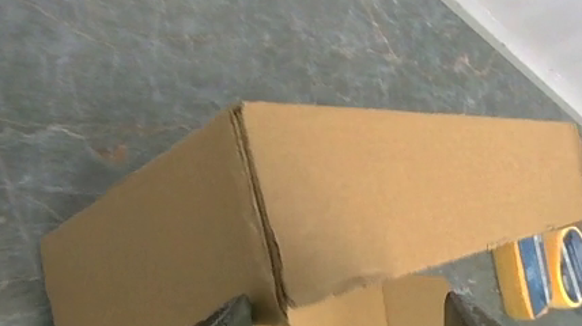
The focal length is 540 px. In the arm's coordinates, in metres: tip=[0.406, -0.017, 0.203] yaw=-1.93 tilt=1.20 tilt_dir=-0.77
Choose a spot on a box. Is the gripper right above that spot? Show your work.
Box: pixel (305, 209)
Spot straight below the gripper: (332, 308)
Offset right in the picture ≈ -0.007 m
Offset up in the picture ≈ 0.028 m
Picture right, in the arm's axes = (cos(yaw), sin(yaw)) = (cos(-1.93), sin(-1.93)) = (-0.352, -0.936)
Picture up, in the arm's axes = (-sin(yaw), cos(yaw)) = (0.936, -0.352)
Move = offset right * picture right + offset up * picture up = -0.007 * (-0.352, -0.936) + 0.028 * (0.936, -0.352) = (0.029, -0.003) m
Target = tip + move = (0.406, -0.017) + (0.029, -0.003) = (0.435, -0.020) m
Length of the move = sqrt(0.029^2 + (-0.003)^2) = 0.029 m
Lined up (within 0.02 m)? 0.029 >= 0.02, so no
